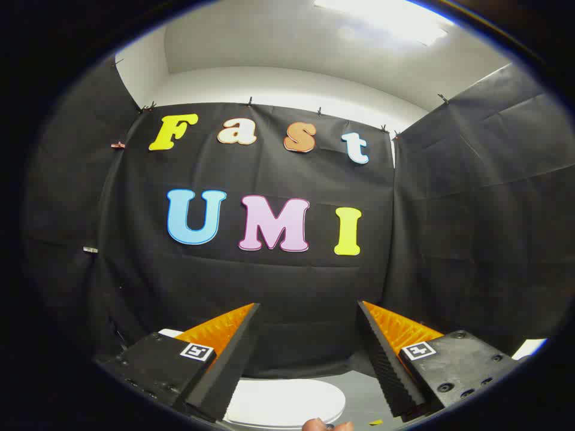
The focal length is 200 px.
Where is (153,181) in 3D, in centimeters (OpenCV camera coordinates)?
(-78.4, -22.9, 92.4)

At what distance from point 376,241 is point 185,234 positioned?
1.05m

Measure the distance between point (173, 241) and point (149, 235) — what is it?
16.3 centimetres

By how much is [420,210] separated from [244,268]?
99.6cm

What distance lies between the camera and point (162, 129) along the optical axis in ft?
3.34

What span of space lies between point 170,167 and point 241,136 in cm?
47.4

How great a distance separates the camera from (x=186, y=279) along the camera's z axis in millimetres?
833

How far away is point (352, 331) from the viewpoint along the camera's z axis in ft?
3.07

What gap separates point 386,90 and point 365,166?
5.945ft

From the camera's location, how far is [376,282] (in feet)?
3.32

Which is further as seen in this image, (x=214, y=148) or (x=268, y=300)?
(x=214, y=148)

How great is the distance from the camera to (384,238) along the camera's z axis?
1.07 m

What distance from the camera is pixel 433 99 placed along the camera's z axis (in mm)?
1583

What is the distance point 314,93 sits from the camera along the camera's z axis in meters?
1.45

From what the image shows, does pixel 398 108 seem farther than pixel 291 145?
Yes

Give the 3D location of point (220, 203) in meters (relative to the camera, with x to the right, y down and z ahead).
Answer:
(-0.346, -0.070, 0.965)

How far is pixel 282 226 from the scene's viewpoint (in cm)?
98.9

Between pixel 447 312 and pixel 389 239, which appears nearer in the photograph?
pixel 447 312

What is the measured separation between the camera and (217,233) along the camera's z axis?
921mm

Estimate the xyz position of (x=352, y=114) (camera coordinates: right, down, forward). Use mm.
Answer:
(508, -982, 1366)

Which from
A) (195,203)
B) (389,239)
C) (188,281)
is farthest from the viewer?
(389,239)

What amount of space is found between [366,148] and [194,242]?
1259mm

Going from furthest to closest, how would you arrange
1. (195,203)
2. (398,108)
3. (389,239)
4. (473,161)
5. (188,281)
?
(398,108) > (389,239) > (195,203) > (188,281) > (473,161)
